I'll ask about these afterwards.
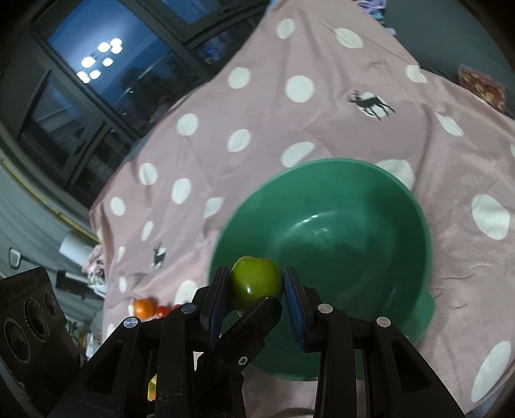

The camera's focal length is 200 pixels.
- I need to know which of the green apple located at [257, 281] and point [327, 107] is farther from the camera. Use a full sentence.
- Comparing the green apple located at [257, 281] with point [327, 107], the object at greater depth is point [327, 107].
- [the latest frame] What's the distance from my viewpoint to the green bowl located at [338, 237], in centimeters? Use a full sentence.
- The camera's distance to the green bowl located at [338, 237] comes out to 21.6cm.
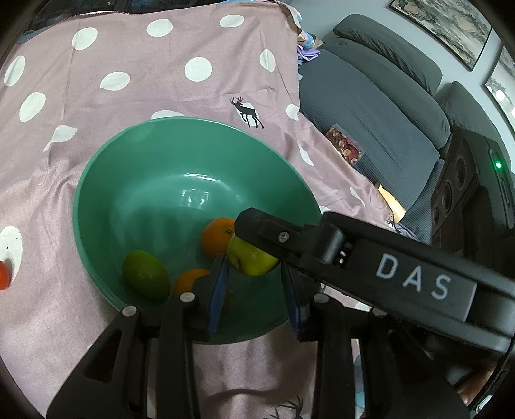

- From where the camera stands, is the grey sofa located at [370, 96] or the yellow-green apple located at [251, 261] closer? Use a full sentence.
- Measured from the camera, the closer of the grey sofa located at [370, 96] and the yellow-green apple located at [251, 261] is the yellow-green apple.
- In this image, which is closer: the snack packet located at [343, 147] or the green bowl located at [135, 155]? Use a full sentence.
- The nearer to the camera, of the snack packet located at [343, 147] and the green bowl located at [135, 155], is the green bowl.
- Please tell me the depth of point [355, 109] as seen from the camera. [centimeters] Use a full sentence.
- The range from the camera to point [355, 109] is 52.9cm.
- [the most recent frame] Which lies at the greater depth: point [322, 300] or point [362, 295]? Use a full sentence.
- Comparing point [362, 295] and point [322, 300], the more distant object is point [322, 300].
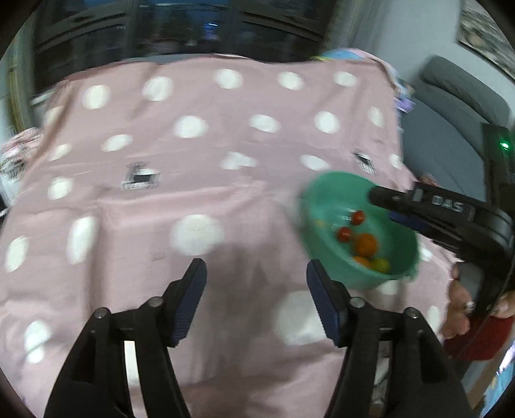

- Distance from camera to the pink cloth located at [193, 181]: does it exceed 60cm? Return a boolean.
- false
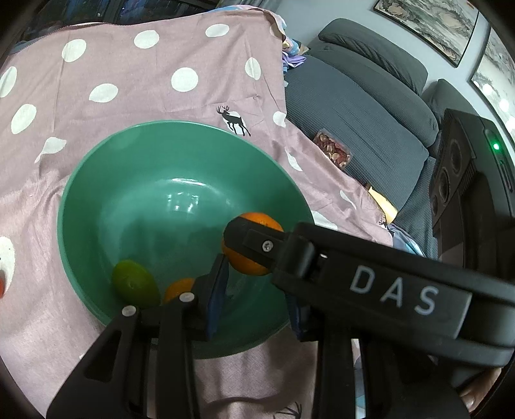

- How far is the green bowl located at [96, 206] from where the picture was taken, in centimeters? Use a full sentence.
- In this image, the depth of the green bowl located at [96, 206] is roughly 13.3cm.
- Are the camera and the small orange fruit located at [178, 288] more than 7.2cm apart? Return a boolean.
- true
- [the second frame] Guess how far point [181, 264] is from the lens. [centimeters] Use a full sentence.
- From the look of it, point [181, 264] is 16.9cm from the camera.
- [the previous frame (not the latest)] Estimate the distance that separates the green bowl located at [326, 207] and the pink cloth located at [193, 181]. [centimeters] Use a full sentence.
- Measured in 3D, the distance from the green bowl located at [326, 207] to the pink cloth located at [193, 181] is 23.8cm.
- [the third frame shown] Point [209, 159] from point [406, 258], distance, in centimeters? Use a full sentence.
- As the crow flies, point [209, 159] to point [406, 258] is 40.3cm.
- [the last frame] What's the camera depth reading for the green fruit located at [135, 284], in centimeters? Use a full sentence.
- The range from the camera to the green fruit located at [135, 284] is 12.0cm.
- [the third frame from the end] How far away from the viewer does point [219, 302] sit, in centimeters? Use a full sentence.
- Point [219, 302] has a depth from the camera of 8.4cm.
